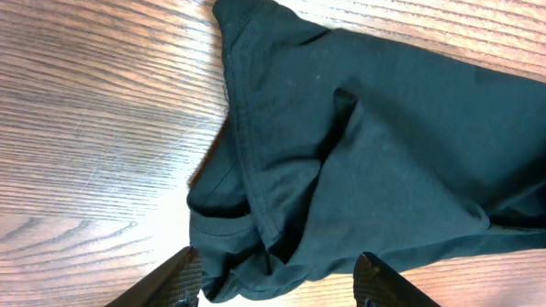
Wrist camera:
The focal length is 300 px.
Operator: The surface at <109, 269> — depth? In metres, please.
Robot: 0.234
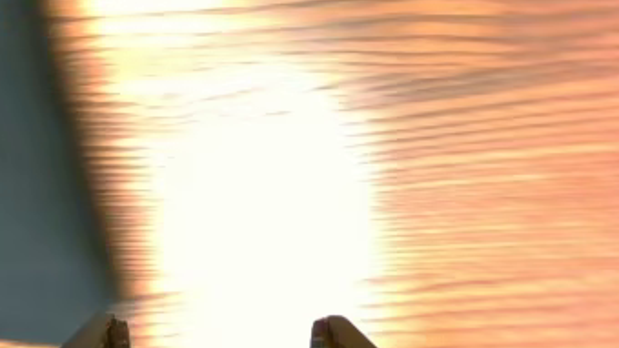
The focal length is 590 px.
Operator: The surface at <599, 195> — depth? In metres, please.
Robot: 0.223
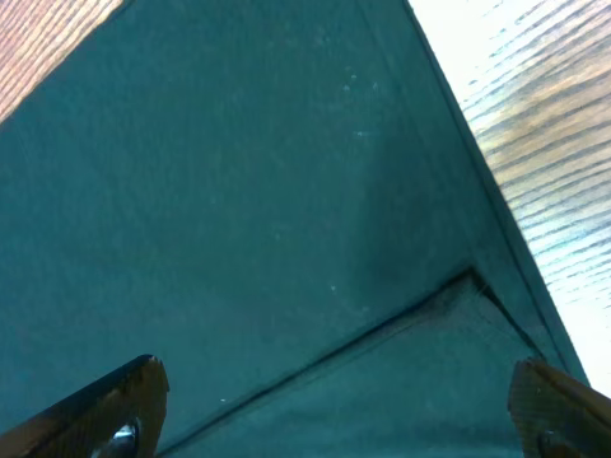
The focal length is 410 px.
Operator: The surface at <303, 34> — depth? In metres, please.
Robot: 0.200
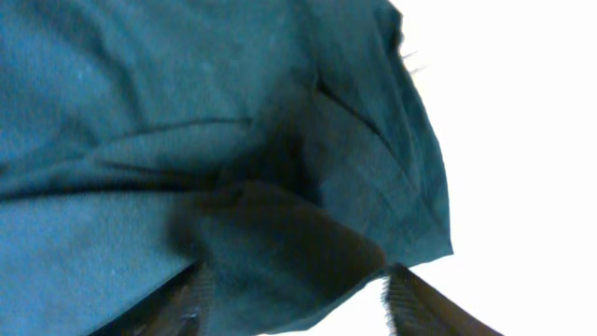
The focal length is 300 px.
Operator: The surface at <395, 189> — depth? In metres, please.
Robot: 0.159
